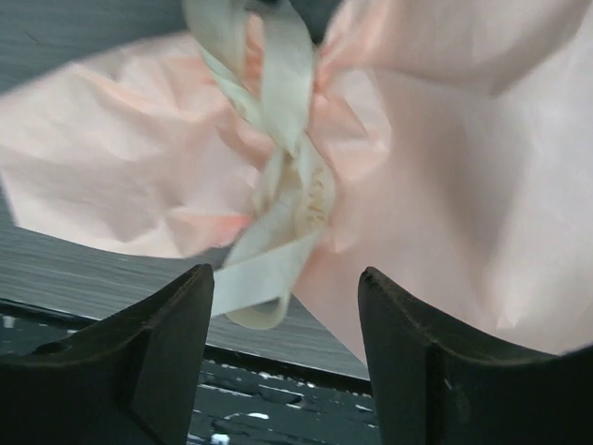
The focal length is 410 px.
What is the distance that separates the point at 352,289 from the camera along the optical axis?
0.702ft

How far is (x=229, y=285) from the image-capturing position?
0.218 metres

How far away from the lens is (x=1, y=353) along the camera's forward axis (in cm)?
29.5

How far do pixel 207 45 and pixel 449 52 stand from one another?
0.114 m

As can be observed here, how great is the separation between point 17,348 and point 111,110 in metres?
0.195

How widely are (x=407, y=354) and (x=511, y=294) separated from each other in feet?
0.271

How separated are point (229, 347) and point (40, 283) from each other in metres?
0.146

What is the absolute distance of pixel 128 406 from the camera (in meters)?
0.072

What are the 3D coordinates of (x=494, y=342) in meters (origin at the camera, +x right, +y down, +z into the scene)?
(0.038, 0.023, 0.078)

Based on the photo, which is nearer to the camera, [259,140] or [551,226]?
[551,226]

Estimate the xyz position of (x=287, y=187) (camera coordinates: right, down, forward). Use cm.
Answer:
(-0.5, -1.7, 20.5)

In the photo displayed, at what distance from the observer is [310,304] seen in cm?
21.9

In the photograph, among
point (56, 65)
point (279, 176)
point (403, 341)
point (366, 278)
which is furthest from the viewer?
point (56, 65)

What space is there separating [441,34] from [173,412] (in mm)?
166

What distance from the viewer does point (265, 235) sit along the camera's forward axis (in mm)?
210

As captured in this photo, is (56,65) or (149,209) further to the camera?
(56,65)

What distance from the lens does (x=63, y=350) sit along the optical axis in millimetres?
71

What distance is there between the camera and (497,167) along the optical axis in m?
0.142

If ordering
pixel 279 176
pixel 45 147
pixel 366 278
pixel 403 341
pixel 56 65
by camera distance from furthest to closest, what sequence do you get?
pixel 56 65 → pixel 45 147 → pixel 279 176 → pixel 366 278 → pixel 403 341

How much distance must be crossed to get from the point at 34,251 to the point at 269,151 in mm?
195

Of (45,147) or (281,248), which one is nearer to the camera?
(281,248)

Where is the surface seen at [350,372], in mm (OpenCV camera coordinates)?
(34, 95, 254)

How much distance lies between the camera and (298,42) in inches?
7.65
